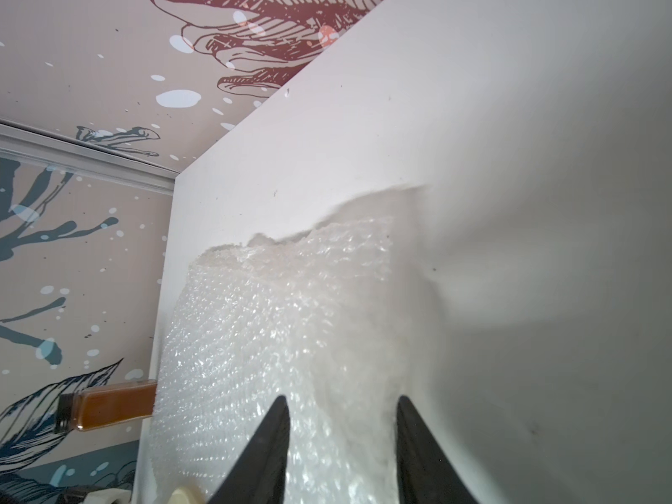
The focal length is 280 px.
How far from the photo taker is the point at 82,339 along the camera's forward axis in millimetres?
489

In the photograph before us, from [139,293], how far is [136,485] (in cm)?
29.4

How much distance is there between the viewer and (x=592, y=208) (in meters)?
0.075

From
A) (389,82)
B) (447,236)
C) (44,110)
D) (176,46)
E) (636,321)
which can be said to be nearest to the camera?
(636,321)

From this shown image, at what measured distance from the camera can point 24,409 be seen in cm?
44.6

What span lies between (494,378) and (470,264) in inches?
1.36

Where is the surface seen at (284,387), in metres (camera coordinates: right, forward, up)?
(-0.028, 0.154, -0.069)

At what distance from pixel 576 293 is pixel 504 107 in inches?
2.40

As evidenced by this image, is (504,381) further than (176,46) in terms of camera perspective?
No

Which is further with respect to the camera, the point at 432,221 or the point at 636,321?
the point at 432,221

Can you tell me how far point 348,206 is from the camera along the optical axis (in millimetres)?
149

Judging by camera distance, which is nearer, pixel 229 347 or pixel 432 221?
pixel 432 221

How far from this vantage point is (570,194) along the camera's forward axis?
0.079m

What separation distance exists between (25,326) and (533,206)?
666mm

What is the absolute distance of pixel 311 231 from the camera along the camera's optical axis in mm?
171

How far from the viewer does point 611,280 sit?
71 mm

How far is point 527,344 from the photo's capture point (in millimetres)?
83

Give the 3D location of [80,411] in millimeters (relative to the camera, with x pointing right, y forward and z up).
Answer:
(-320, 359, -186)

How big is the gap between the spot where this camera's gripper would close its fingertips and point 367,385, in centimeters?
2.5

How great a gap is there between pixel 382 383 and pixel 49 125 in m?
0.580

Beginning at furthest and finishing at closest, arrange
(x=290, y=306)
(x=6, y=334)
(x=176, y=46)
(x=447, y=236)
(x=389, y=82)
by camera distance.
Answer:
(x=6, y=334) > (x=176, y=46) > (x=290, y=306) > (x=389, y=82) > (x=447, y=236)

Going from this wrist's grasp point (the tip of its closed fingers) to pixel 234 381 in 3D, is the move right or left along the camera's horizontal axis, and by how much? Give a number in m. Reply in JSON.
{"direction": "left", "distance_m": 0.071}

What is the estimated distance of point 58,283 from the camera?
0.472m

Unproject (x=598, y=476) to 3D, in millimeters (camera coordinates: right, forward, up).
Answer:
(65, 69, -51)

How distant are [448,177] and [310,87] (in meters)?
0.134

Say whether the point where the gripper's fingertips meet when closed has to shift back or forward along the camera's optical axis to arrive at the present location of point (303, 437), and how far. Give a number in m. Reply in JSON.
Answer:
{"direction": "forward", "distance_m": 0.043}

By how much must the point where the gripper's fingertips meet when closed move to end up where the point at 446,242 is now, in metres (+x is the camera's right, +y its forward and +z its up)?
(0.040, 0.010, 0.053)
